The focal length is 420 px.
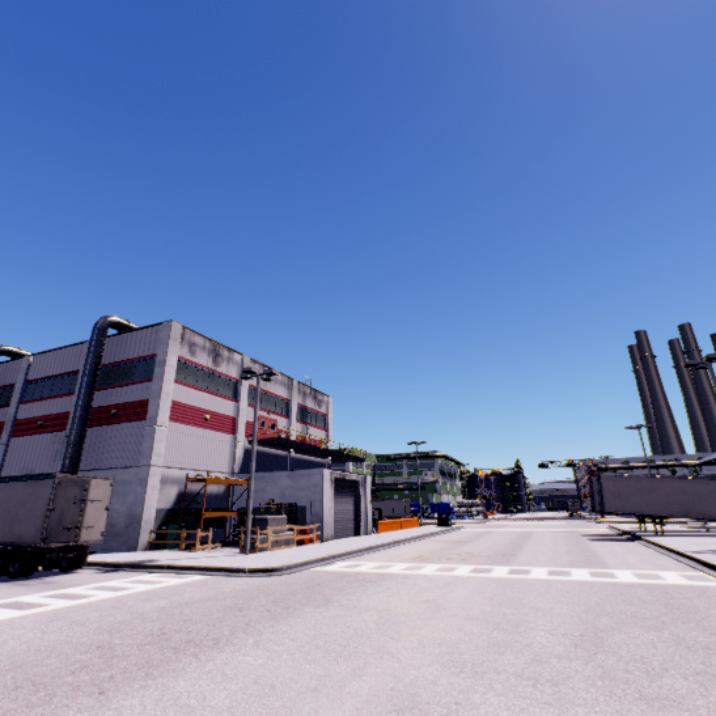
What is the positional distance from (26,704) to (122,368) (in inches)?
1125

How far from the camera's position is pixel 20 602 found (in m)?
12.3

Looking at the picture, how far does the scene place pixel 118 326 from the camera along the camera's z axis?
1255 inches

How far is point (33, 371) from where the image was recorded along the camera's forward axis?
116ft

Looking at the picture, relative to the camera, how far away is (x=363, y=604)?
11.3 metres

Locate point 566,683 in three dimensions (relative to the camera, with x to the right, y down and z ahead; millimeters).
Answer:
(2940, 4615, 6007)

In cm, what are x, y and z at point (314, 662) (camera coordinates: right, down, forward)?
(-72, 505, 702)

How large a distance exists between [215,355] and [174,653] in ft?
91.2

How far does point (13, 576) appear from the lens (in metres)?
17.1

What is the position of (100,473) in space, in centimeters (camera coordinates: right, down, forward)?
(-1733, 777, 2830)

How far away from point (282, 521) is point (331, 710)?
21.1m

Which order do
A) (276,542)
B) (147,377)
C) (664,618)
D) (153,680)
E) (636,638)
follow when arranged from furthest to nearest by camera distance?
1. (147,377)
2. (276,542)
3. (664,618)
4. (636,638)
5. (153,680)

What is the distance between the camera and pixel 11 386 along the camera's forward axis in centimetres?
3584

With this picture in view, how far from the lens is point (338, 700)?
5627mm

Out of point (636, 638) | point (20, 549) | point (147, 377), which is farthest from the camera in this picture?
point (147, 377)

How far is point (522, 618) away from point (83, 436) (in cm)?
2889

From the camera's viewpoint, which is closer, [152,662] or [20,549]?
[152,662]

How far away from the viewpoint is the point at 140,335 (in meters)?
31.0

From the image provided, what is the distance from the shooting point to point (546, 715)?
513 cm

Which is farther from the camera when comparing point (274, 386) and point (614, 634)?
point (274, 386)

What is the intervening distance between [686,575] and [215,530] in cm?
2774

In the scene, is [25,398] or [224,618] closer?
[224,618]

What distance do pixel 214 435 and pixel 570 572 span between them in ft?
82.7
